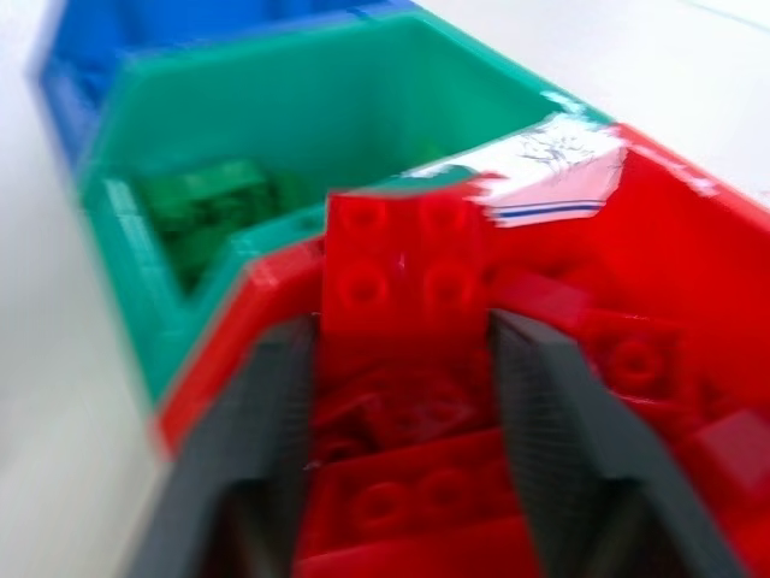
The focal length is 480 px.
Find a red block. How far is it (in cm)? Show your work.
Location: (404, 255)
Edge pixels: (325, 269), (482, 265)
Span in the image = sqrt((482 - 325)^2 + (269 - 265)^2) = 157 px
Physical span: about 3.1 cm
Distance = focal length * physical span / span in the image = 480 * 3.1 / 157 = 9.5 cm
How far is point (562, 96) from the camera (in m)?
0.186
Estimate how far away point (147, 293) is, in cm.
14.7
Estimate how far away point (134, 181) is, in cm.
19.8
